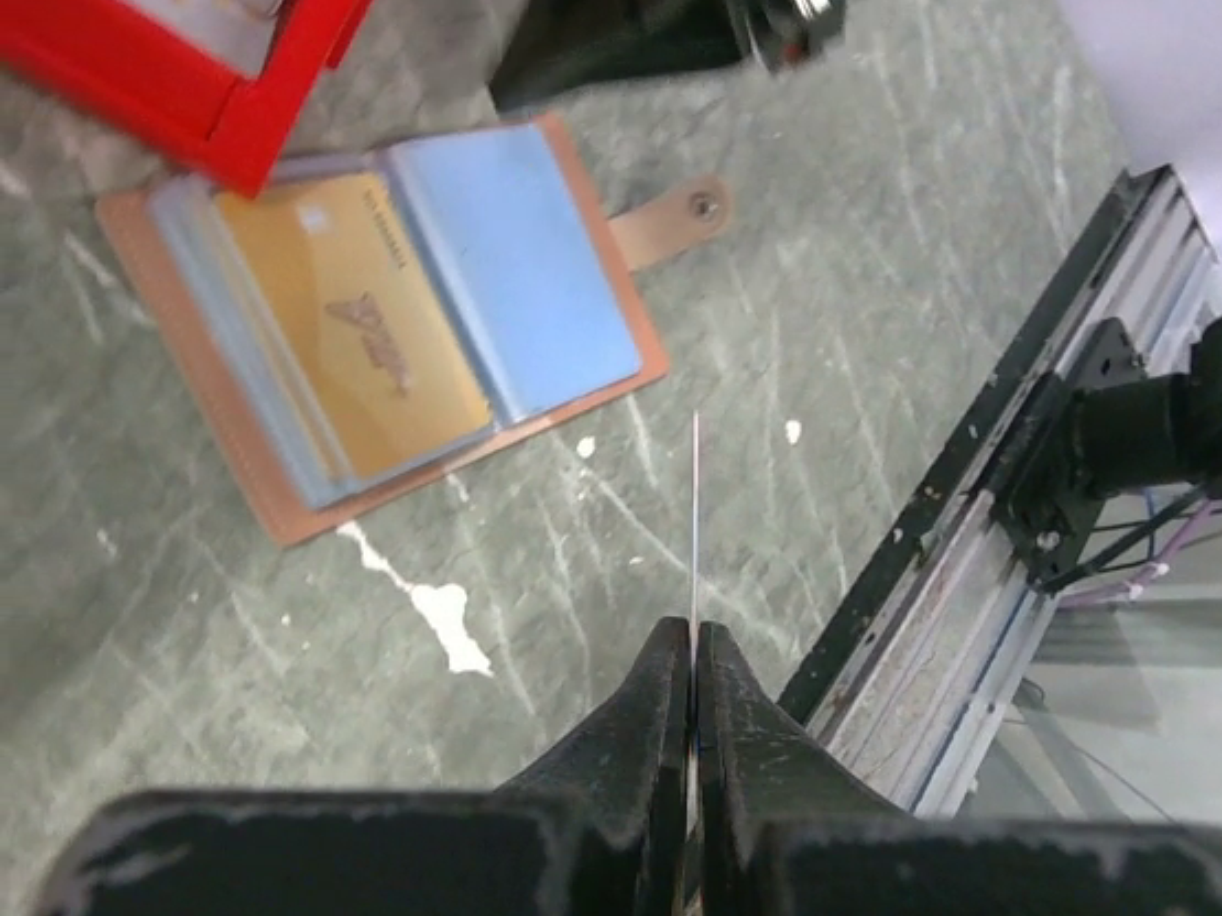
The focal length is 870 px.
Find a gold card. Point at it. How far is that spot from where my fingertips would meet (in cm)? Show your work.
Where the fingertips would meet: at (709, 634), depth ≈ 14.9 cm
Gold card: at (324, 245), depth ≈ 25.1 cm
Forward = object depth - fingertip depth = 25.1 - 14.9 = 10.2 cm
Right of the fingertips ≈ -11.2 cm
Down from the fingertips ≈ -10.1 cm
Straight-line distance = sqrt(forward^2 + right^2 + down^2) = sqrt(10.2^2 + (-11.2)^2 + (-10.1)^2) = 18.2 cm
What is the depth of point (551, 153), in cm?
31.2
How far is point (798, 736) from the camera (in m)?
0.092
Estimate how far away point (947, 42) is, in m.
0.497
